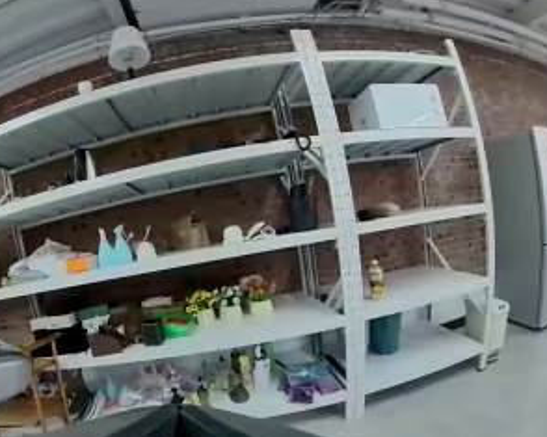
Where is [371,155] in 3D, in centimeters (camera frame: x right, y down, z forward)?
(64.9, -42.2, 195.3)

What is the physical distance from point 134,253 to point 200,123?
3.193ft

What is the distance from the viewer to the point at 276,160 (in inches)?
56.47

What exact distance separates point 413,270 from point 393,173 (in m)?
0.67

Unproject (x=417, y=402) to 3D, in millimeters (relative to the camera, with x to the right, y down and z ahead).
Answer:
(848, 930, 1332)

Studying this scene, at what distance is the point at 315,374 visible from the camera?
52.36 inches

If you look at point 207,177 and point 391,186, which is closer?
point 207,177

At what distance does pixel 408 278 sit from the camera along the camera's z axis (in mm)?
1773

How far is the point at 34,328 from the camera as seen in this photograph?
3.887 feet

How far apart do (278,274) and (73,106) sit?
58.49 inches

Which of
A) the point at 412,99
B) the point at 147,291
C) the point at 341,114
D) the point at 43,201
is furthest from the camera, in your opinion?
the point at 341,114

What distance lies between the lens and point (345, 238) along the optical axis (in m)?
1.27

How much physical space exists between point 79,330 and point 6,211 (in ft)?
2.57

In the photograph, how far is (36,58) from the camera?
1.41 meters

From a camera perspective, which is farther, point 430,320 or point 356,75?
point 430,320

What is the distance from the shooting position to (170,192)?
1660 millimetres

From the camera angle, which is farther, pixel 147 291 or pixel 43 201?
pixel 147 291

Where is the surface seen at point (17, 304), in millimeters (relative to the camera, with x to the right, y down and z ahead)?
(-1768, 539, 1368)

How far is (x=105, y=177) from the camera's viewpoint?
1.04m

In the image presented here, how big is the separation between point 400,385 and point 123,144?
7.439 ft

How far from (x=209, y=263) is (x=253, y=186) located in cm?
56.0

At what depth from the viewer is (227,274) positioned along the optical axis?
69.12 inches

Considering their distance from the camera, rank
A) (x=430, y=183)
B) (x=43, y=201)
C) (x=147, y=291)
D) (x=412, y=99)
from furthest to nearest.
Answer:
(x=430, y=183)
(x=147, y=291)
(x=412, y=99)
(x=43, y=201)
